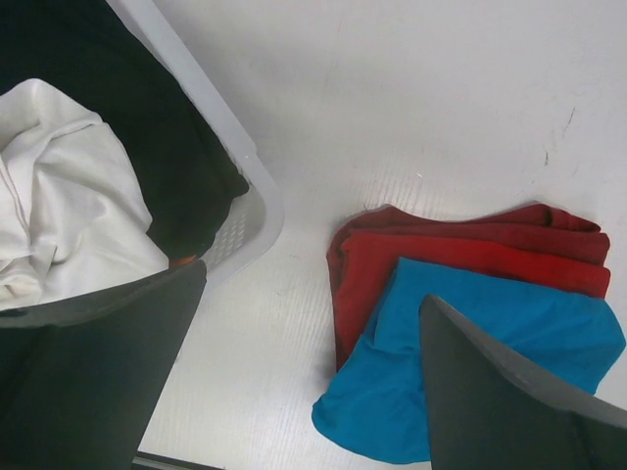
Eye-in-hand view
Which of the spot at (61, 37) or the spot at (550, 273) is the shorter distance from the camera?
The spot at (61, 37).

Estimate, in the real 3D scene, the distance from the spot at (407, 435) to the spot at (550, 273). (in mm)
186 millimetres.

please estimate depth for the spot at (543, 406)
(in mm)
66 millimetres.

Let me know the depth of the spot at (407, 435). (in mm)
334 millimetres.

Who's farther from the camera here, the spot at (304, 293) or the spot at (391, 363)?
The spot at (304, 293).

